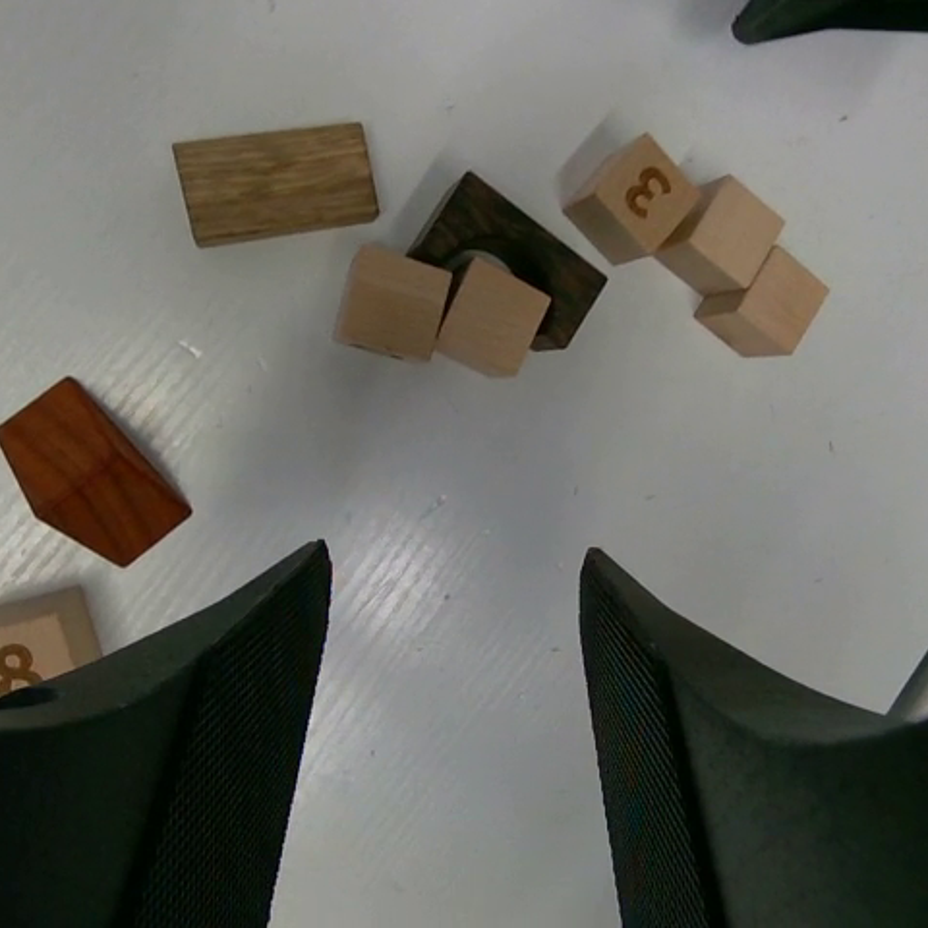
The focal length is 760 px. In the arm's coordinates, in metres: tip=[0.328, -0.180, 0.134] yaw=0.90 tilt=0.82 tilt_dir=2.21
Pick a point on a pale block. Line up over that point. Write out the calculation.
Pale block: at (718, 252)
Spot straight below the gripper: (372, 486)
Gap right in the image ≈ 0.119 m
Gap up in the image ≈ 0.084 m
Image right, in the arm's axes = (cos(yaw), sin(yaw)) = (cos(0.90), sin(0.90)) = (0.622, 0.783)
Image up, in the arm's axes = (-sin(yaw), cos(yaw)) = (-0.783, 0.622)
Move = gap right · image right + gap up · image up = 0.119 · (0.622, 0.783) + 0.084 · (-0.783, 0.622) = (0.008, 0.145) m
New position = tip + move = (0.328, -0.180) + (0.008, 0.145) = (0.336, -0.035) m
Distance to move = √(0.008² + 0.145²) = 0.145 m
Already lined up (within 0.02 m)? 0.145 ≥ 0.02, so no
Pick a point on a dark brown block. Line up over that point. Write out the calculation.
Dark brown block: at (476, 221)
Spot straight below the gripper: (372, 486)
Gap right in the image ≈ 0.029 m
Gap up in the image ≈ 0.088 m
Image right, in the arm's axes = (cos(yaw), sin(yaw)) = (cos(0.90), sin(0.90)) = (0.622, 0.783)
Image up, in the arm's axes = (-sin(yaw), cos(yaw)) = (-0.783, 0.622)
Move = gap right · image right + gap up · image up = 0.029 · (0.622, 0.783) + 0.088 · (-0.783, 0.622) = (-0.051, 0.077) m
New position = tip + move = (0.328, -0.180) + (-0.051, 0.077) = (0.277, -0.103) m
Distance to move = √((-0.051)² + 0.077²) = 0.092 m
Already lined up (within 0.02 m)? 0.092 ≥ 0.02, so no
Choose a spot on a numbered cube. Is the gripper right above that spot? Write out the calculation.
Numbered cube: at (26, 642)
Spot straight below the gripper: (372, 486)
Gap right in the image ≈ -0.106 m
Gap up in the image ≈ -0.041 m
Image right, in the arm's axes = (cos(yaw), sin(yaw)) = (cos(0.90), sin(0.90)) = (0.622, 0.783)
Image up, in the arm's axes = (-sin(yaw), cos(yaw)) = (-0.783, 0.622)
Move = gap right · image right + gap up · image up = -0.106 · (0.622, 0.783) + (-0.041) · (-0.783, 0.622) = (-0.034, -0.108) m
New position = tip + move = (0.328, -0.180) + (-0.034, -0.108) = (0.294, -0.288) m
Distance to move = √((-0.034)² + (-0.108)²) = 0.113 m
Lined up (within 0.02 m)? 0.113 ≥ 0.02, so no
